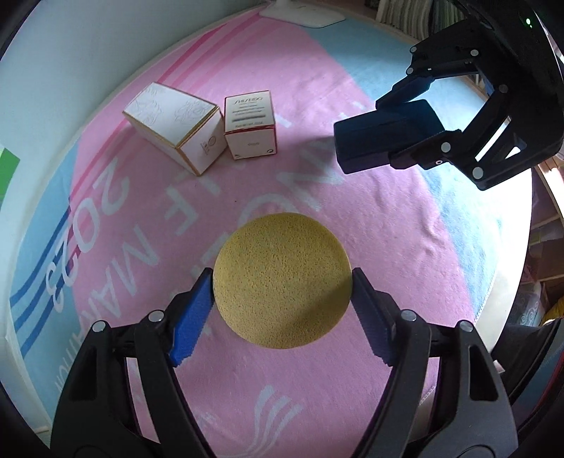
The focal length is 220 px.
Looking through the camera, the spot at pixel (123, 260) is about 0.165 m away.
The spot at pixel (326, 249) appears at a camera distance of 0.112 m.
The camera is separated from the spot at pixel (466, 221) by 0.164 m.
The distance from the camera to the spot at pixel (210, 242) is 0.168 m.
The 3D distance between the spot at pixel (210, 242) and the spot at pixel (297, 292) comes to 0.091 m.
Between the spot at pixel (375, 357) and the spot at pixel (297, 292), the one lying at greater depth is the spot at pixel (375, 357).
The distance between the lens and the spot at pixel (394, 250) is 0.161 m.
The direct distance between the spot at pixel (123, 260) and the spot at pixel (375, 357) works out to 0.239 m.
